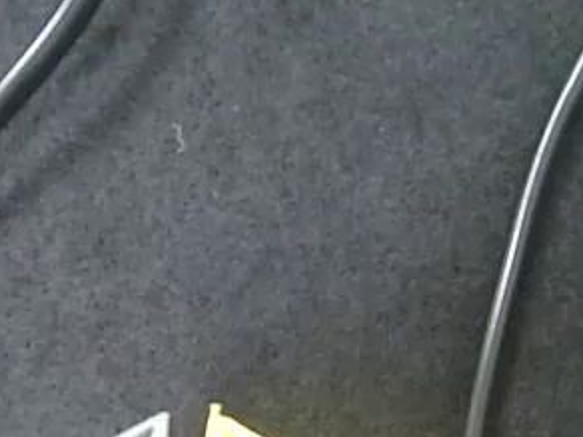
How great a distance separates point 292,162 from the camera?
14.0 centimetres

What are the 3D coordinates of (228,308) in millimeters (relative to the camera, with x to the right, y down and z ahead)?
(-10, 14, 137)

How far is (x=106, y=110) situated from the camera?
142 millimetres

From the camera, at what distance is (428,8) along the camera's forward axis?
0.144 metres

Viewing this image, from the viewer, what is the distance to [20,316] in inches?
5.41

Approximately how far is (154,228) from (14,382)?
0.032 metres

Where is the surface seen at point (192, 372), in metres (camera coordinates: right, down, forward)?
(-0.015, 0.023, 0.135)

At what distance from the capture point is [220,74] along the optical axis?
14.3cm

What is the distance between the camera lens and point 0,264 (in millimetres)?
139

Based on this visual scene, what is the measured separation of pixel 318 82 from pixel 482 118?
0.025m

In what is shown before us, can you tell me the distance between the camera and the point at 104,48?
0.144 metres

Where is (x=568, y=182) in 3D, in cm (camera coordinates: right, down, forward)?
(4.1, -0.5, 13.9)

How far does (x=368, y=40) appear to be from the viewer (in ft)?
0.469

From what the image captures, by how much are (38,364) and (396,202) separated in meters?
0.060

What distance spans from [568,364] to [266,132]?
56mm

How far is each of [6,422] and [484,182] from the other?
0.266ft

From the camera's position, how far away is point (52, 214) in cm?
14.0

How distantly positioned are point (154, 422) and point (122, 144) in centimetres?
4.5
